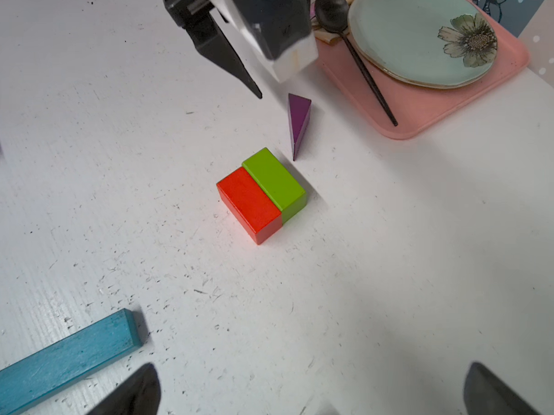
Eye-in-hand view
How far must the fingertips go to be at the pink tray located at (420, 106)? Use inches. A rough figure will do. 14 in
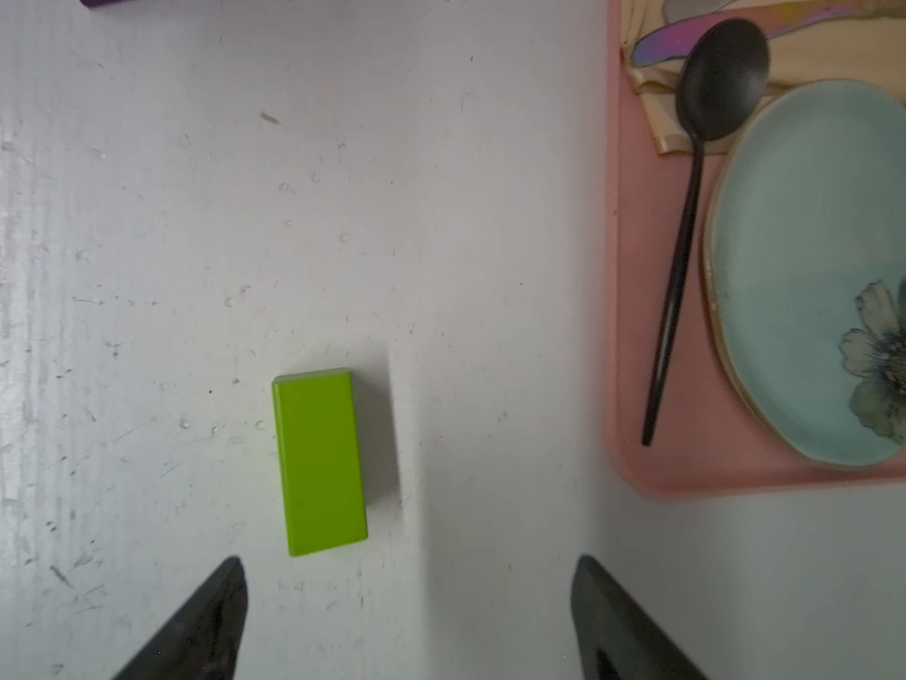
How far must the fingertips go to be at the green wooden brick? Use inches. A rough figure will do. 3 in
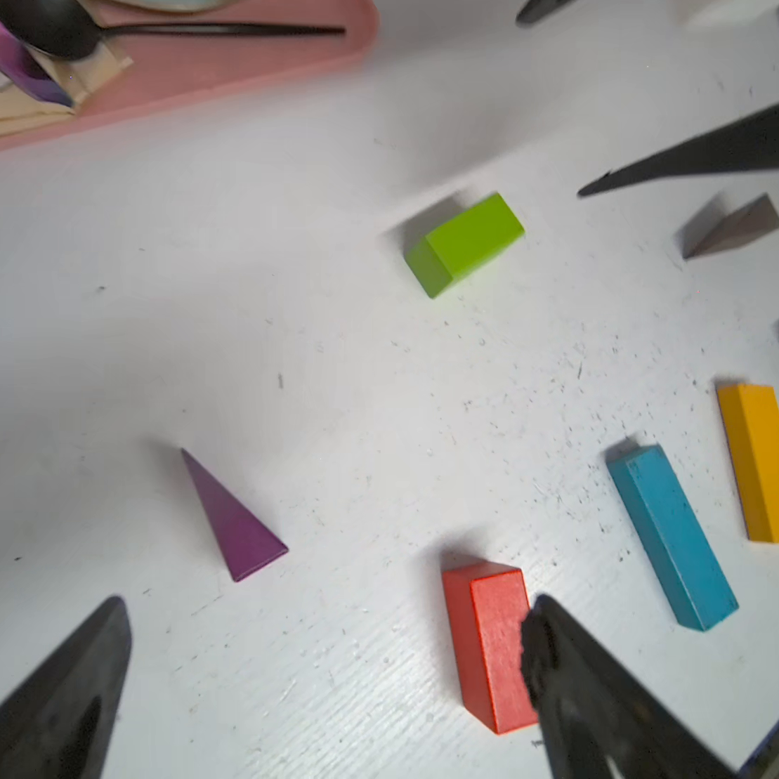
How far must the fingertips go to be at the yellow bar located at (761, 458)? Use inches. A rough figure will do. 13 in
